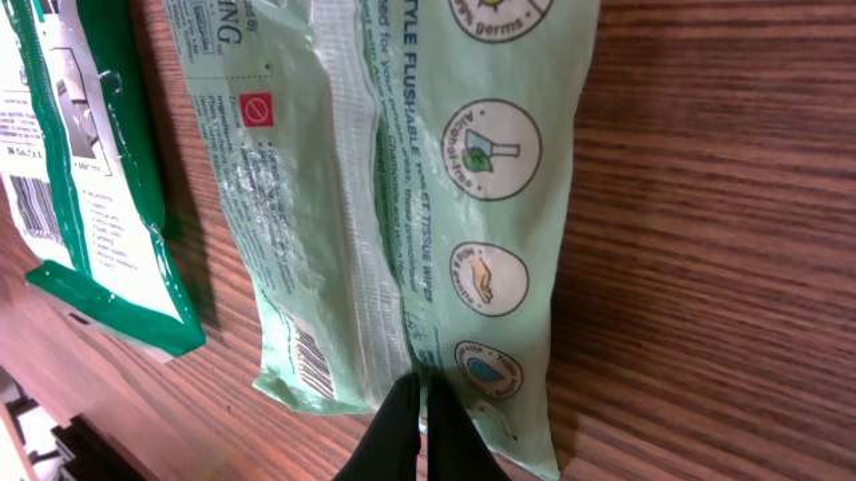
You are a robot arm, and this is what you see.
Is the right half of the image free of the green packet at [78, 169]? yes
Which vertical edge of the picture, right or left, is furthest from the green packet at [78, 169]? right
